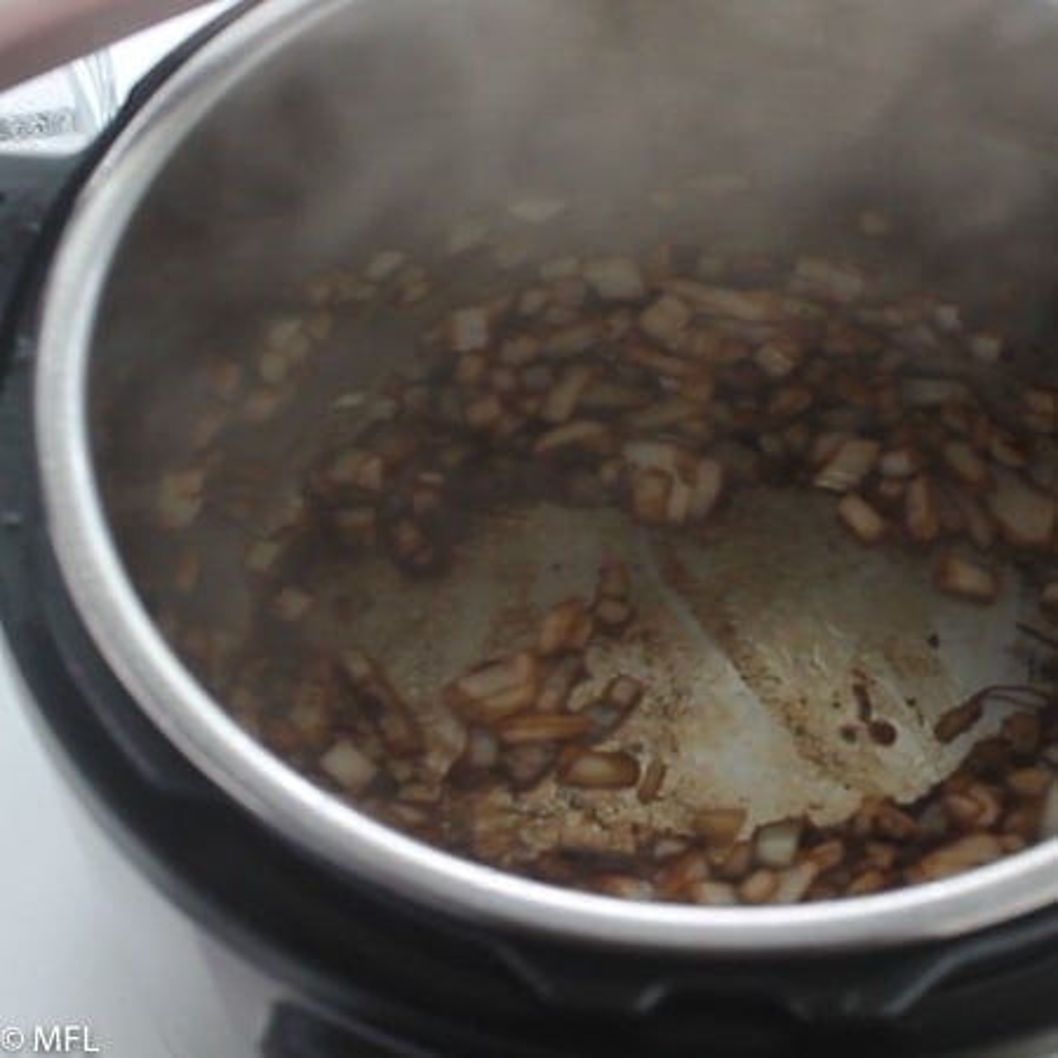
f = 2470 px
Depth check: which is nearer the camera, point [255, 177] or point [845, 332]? point [255, 177]
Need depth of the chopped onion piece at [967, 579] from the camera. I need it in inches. 17.8
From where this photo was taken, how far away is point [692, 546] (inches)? 18.2
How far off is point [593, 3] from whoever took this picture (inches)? 16.3
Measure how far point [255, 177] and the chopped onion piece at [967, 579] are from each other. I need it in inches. 6.0
